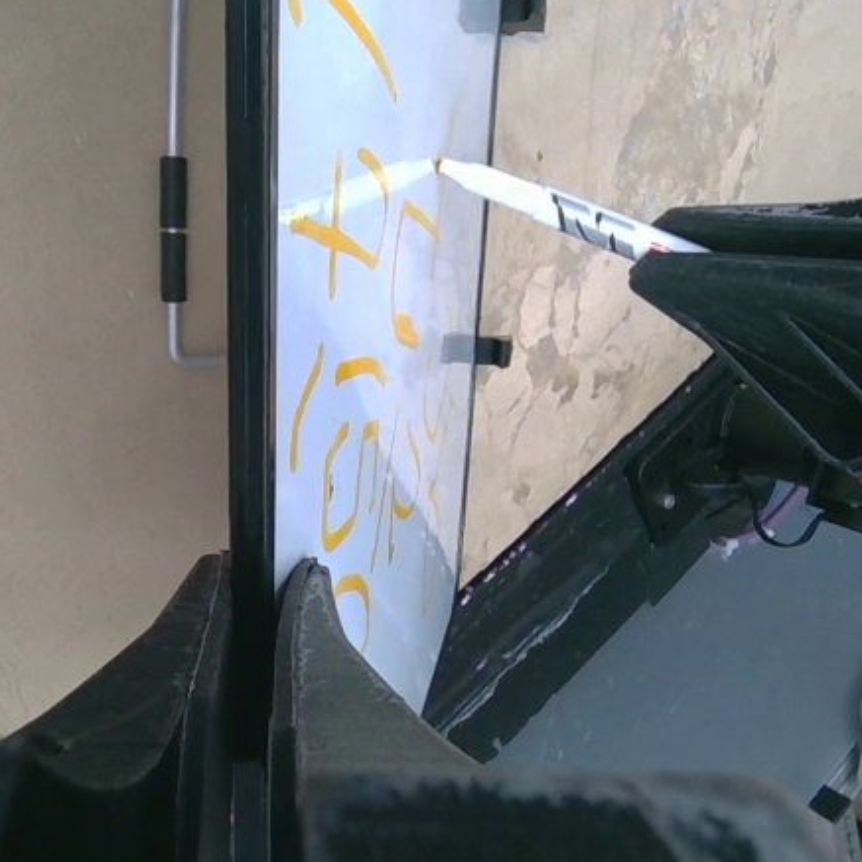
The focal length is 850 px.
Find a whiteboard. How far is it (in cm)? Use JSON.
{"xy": [383, 70], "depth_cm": 17.0}
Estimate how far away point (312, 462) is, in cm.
14.4
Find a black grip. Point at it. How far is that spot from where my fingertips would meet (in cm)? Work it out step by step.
Where the fingertips would meet: at (261, 577), depth ≈ 14.8 cm
Black grip: at (174, 241), depth ≈ 32.9 cm
Forward = object depth - fingertip depth = 32.9 - 14.8 = 18.1 cm
Right of the fingertips ≈ -4.4 cm
Down from the fingertips ≈ -10.0 cm
Straight-line distance = √(forward² + right² + down²) = √(18.1² + (-4.4)² + (-10.0)²) = 21.1 cm
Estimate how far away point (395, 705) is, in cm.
8.5
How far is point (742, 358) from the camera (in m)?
0.24
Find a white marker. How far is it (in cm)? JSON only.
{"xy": [586, 221], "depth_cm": 23.4}
